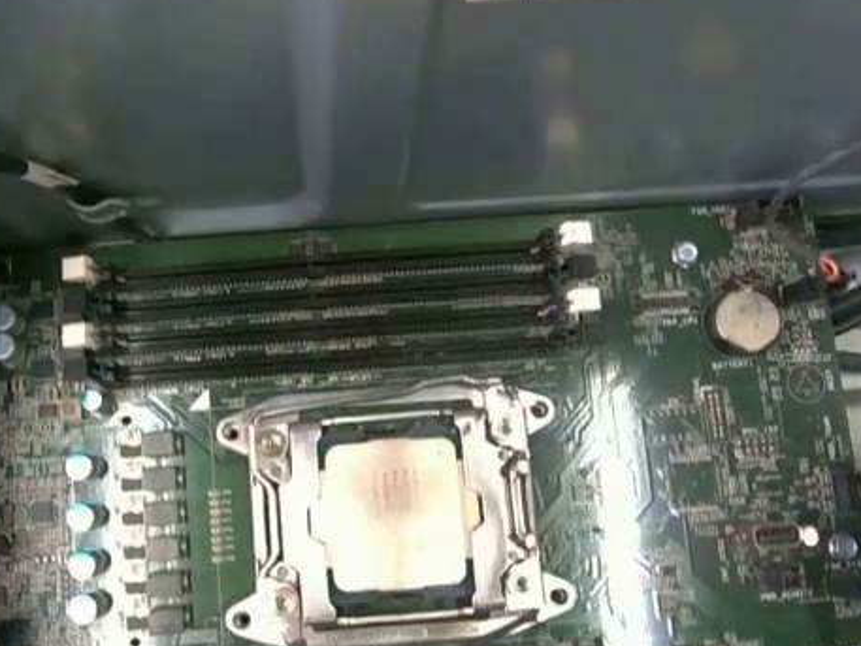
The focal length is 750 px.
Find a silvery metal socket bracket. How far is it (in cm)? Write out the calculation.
Position in the image: (481, 424)
Opposite edges: (255, 529), (534, 500)
Span in the image = √((534 - 255)² + (529 - 500)²) = 281 px
Physical span ≈ 8.4 cm
Distance from the camera = focal length · physical span / span in the image = 750 · 8.4 / 281 = 22.4 cm
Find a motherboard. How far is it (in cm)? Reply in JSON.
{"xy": [528, 452], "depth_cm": 22.5}
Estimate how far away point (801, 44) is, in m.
0.159
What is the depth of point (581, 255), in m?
0.220
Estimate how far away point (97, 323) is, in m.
0.225
